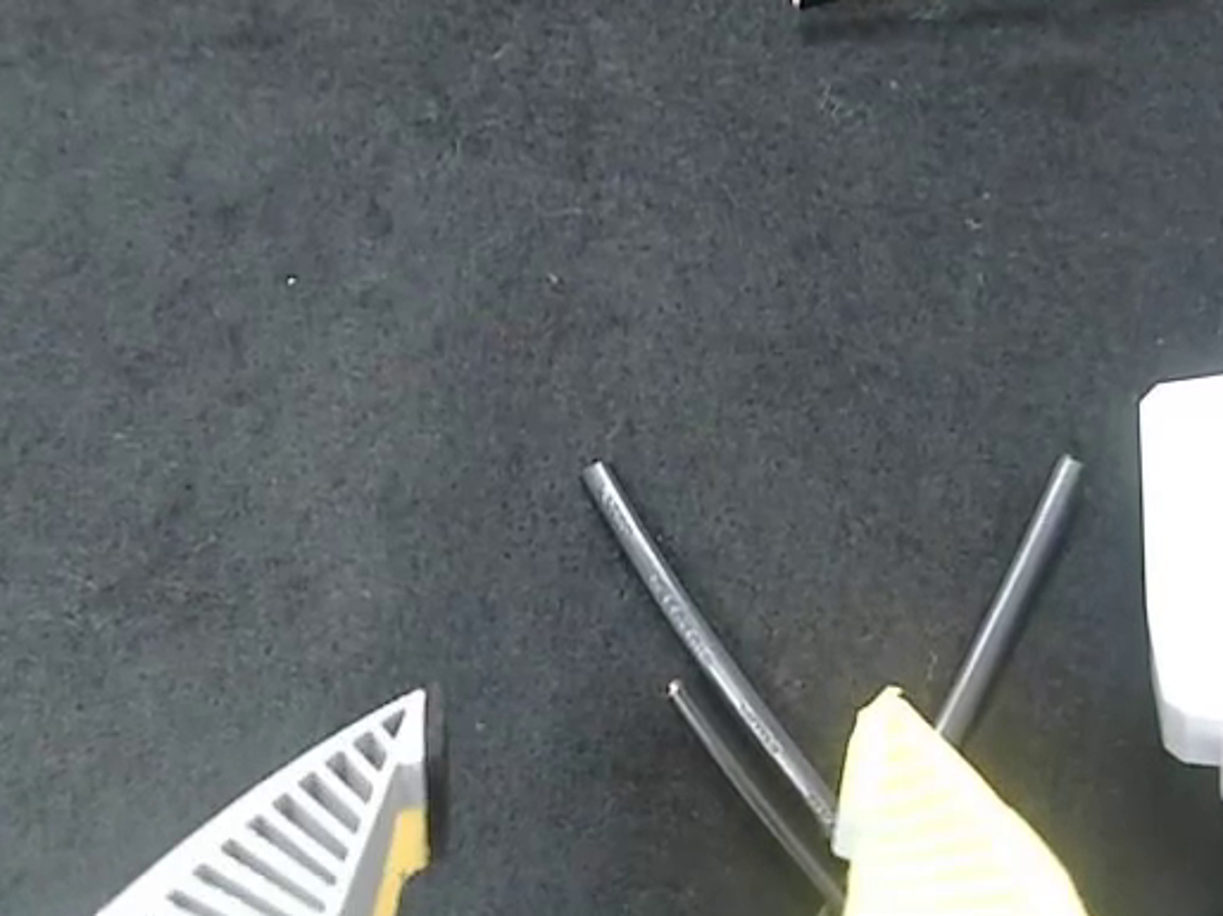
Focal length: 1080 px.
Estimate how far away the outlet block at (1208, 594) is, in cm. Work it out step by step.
Actual size ≈ 5.4 cm
Edge pixels: (1208, 379), (1208, 764)
Apparent size = 764 - 379 = 385 px
Depth = focal length · actual size / apparent size = 1080 · 5.4 / 385 = 15.1 cm
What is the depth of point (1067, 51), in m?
0.187
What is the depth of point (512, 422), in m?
0.178
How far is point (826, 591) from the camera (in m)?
0.169
